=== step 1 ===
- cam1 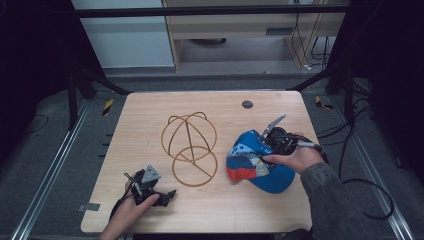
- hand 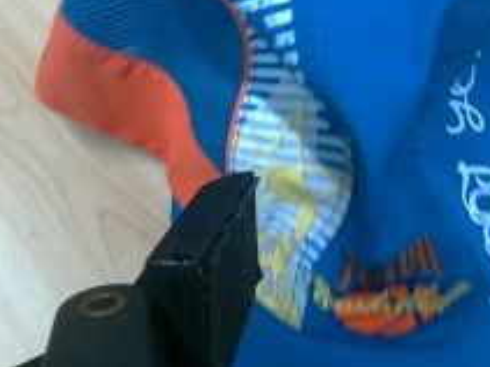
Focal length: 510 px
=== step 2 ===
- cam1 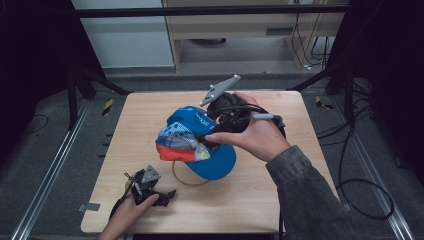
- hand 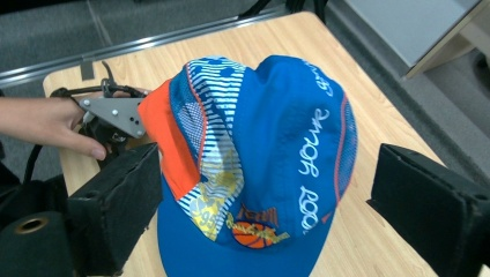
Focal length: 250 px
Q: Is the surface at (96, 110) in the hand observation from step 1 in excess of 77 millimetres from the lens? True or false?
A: True
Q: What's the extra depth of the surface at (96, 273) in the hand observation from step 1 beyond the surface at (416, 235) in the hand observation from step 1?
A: 82 millimetres
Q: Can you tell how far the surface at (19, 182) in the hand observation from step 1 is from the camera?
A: 217 millimetres
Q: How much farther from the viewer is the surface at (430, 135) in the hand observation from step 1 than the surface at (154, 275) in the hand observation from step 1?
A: 60 millimetres
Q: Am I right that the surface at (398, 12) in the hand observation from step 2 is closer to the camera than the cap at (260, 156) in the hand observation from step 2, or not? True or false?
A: False
